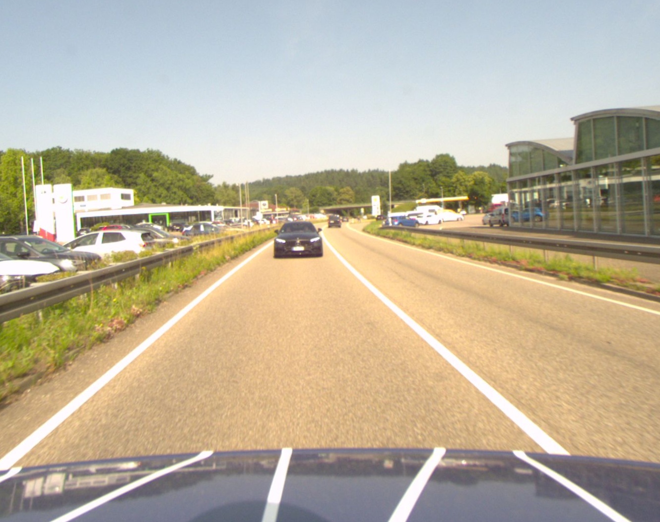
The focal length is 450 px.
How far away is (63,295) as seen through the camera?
5.83 m

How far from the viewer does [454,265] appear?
14.7m

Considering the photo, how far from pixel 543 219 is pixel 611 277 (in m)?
23.1

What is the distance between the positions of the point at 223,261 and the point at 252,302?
6911mm

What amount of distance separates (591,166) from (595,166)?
1.29 feet

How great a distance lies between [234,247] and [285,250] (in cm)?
336

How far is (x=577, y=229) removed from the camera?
27526mm

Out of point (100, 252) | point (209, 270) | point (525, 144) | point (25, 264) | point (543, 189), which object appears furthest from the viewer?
point (525, 144)

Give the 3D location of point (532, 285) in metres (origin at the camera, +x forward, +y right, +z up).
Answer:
(10.63, 4.40, -0.50)

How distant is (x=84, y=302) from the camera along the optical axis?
24.7 ft

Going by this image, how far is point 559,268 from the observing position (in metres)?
11.4

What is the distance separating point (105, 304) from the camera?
7.37m

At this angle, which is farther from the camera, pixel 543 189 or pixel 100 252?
pixel 543 189

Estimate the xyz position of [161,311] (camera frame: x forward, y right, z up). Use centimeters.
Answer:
(828, -322, -92)

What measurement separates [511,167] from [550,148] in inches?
271

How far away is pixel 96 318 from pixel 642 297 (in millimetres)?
9321

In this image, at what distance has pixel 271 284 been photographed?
37.6 ft

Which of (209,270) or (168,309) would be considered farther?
(209,270)

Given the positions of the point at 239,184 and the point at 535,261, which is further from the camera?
the point at 239,184

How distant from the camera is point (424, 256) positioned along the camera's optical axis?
59.3ft

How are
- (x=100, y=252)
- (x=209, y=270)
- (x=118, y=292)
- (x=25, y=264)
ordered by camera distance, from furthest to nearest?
1. (x=100, y=252)
2. (x=209, y=270)
3. (x=25, y=264)
4. (x=118, y=292)

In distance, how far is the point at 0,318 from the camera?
177 inches

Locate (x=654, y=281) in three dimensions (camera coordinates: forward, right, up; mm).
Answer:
(11110, 7246, -402)
